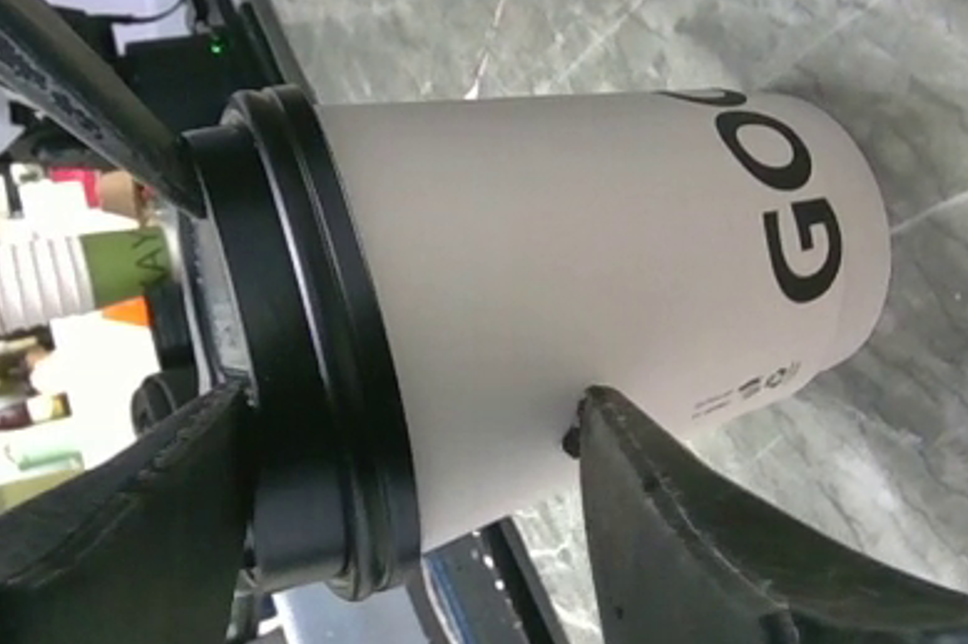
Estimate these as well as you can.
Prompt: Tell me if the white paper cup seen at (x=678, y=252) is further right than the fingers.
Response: Yes

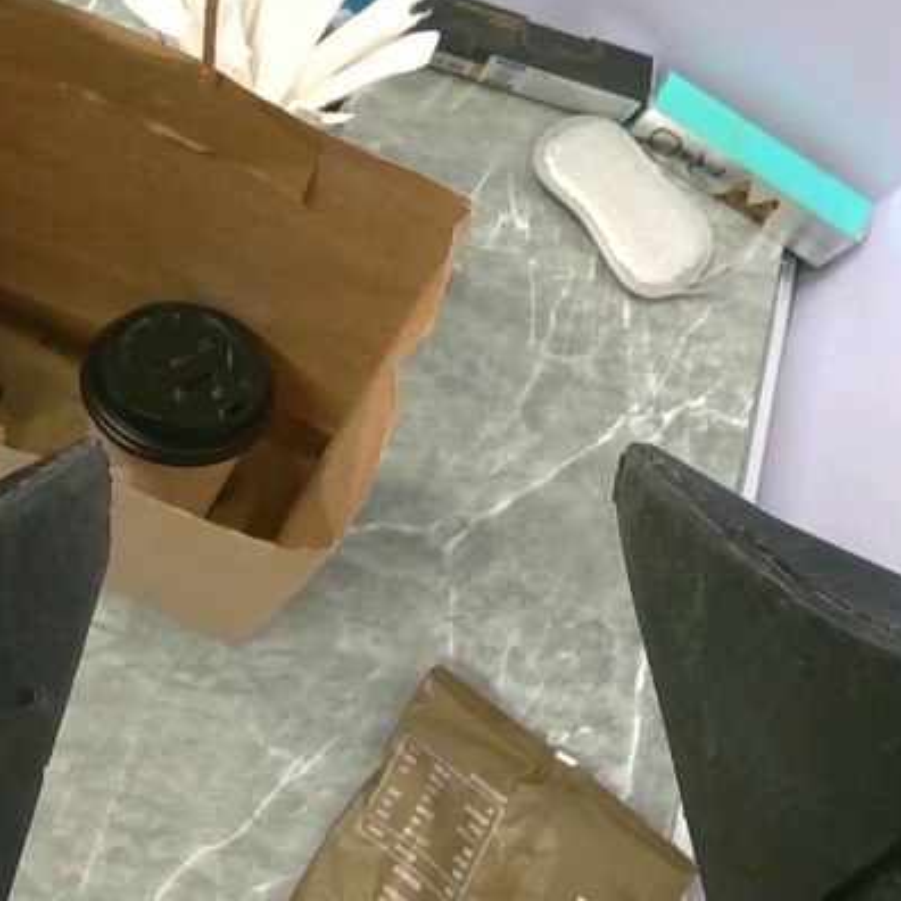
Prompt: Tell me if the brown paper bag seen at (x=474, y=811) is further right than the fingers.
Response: Yes

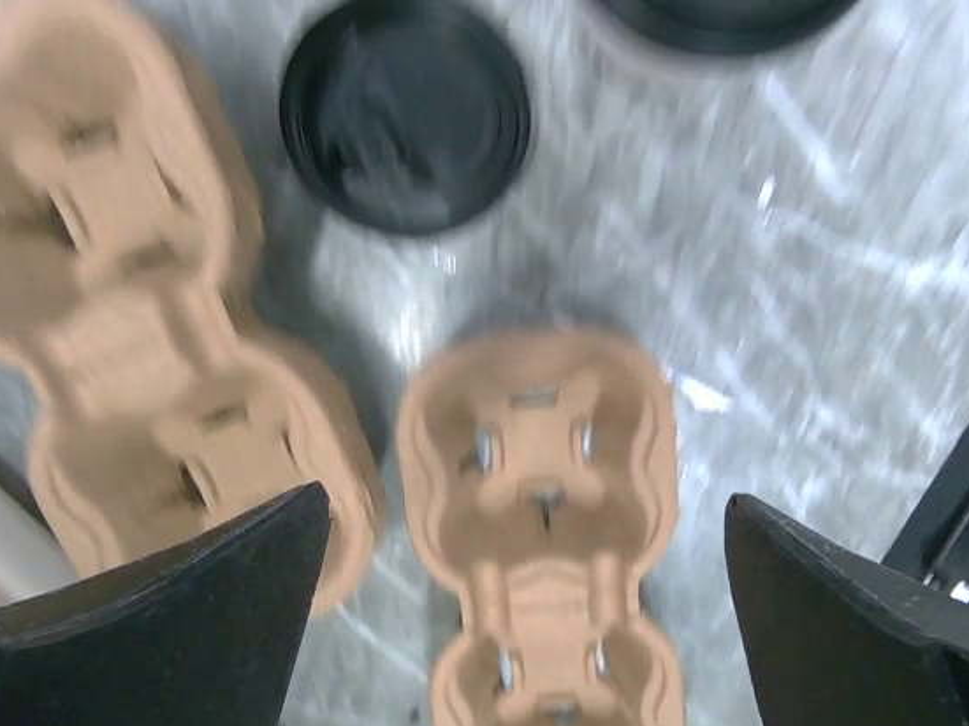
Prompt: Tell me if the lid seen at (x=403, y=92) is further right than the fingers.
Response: No

